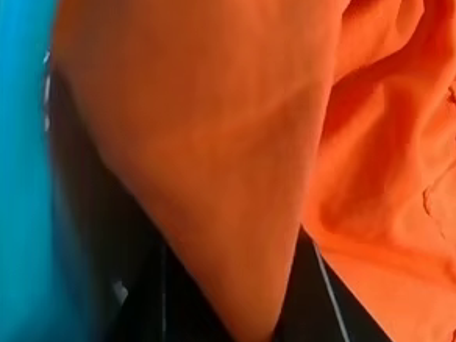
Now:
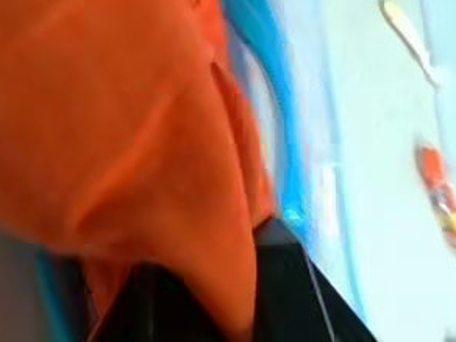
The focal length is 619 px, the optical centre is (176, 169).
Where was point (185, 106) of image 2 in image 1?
moved
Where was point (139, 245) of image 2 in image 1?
moved
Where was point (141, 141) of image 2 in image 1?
moved
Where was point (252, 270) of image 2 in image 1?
moved
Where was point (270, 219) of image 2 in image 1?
on the gripper
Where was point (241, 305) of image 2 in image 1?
moved
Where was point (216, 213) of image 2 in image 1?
moved
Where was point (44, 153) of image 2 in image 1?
moved
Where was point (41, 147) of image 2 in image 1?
moved
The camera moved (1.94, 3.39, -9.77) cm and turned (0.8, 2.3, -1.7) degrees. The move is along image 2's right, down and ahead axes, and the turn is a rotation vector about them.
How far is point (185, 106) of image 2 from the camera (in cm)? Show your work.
Match in image 1: it moved, so can't triangulate
Depth ≈ 7.0 cm
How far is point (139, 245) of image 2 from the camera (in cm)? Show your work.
Match in image 1: it moved, so can't triangulate
Depth ≈ 6.7 cm
